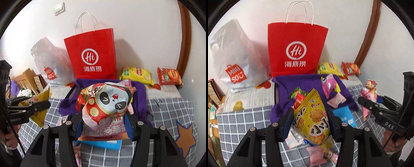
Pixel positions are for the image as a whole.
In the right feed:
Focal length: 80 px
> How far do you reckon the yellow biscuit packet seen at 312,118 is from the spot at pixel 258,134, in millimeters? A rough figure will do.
66 millimetres
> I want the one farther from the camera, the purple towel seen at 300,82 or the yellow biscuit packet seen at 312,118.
The purple towel
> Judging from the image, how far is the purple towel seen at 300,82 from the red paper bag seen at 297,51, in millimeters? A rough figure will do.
150 millimetres
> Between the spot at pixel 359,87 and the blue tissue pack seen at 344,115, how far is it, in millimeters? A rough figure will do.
322 millimetres
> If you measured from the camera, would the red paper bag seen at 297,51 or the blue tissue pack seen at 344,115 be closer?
The blue tissue pack
